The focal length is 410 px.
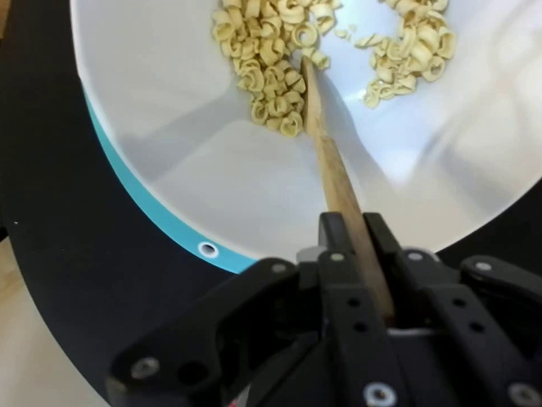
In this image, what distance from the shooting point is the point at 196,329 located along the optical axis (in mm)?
96

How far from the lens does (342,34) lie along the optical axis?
0.316 meters

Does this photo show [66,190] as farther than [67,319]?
No

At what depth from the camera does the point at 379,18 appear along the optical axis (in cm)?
30.5

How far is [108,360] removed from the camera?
0.622 metres

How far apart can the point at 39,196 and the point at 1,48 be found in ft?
0.544

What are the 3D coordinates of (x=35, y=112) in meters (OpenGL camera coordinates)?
(-0.249, 0.097, -0.444)

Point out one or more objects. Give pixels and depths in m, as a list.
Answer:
- spoon (339, 176): 0.191 m

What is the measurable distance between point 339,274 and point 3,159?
494 mm

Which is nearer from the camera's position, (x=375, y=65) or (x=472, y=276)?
(x=472, y=276)

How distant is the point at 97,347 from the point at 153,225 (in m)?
0.250

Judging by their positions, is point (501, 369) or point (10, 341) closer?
point (501, 369)

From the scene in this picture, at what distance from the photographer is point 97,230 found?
1.666 ft

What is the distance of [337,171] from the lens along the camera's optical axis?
0.195 meters

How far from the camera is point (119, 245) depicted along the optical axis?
51.2 centimetres

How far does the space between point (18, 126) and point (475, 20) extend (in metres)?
0.450

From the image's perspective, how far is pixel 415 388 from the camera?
3.14 inches

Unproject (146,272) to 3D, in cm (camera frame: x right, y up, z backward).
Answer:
(-15.7, -8.7, -52.6)
